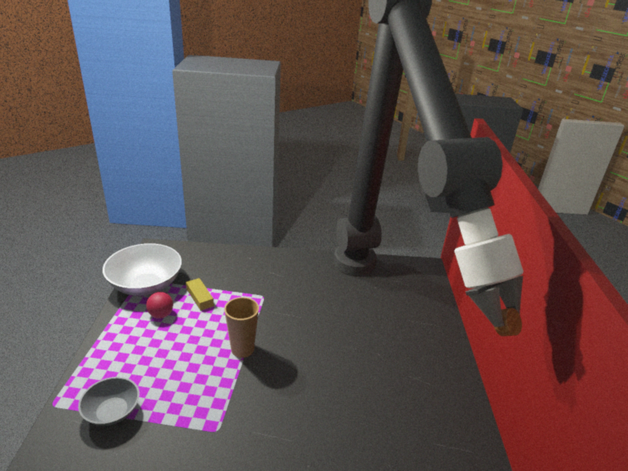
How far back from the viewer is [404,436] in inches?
34.26

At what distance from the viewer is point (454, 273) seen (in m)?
1.227

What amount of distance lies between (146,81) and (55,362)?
125.1cm

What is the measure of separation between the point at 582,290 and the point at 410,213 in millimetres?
2297

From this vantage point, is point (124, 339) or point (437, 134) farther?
point (124, 339)

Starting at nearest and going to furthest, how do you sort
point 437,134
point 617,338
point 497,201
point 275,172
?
point 617,338
point 437,134
point 497,201
point 275,172

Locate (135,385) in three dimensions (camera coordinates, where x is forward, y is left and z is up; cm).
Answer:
(88.7, 32.2, -27.0)

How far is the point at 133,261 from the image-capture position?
3.970 feet

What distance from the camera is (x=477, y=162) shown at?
69.5 cm

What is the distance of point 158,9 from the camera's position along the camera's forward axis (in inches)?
81.16

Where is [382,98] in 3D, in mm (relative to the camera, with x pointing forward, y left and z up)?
(1002, -140, 279)

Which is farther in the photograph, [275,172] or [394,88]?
[275,172]

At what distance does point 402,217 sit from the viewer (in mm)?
2892

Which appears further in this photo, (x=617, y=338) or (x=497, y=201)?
(x=497, y=201)

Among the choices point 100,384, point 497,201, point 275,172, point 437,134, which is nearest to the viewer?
point 437,134

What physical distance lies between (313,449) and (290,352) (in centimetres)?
22.7

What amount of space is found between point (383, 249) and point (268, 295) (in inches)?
58.98

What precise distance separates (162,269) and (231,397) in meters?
0.428

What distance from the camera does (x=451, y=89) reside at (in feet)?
2.549

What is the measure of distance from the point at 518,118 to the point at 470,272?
2236 millimetres

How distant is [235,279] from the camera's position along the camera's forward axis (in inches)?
47.90

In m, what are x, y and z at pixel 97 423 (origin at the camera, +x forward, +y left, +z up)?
(0.817, 0.360, -0.313)

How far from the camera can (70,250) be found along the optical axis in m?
2.407
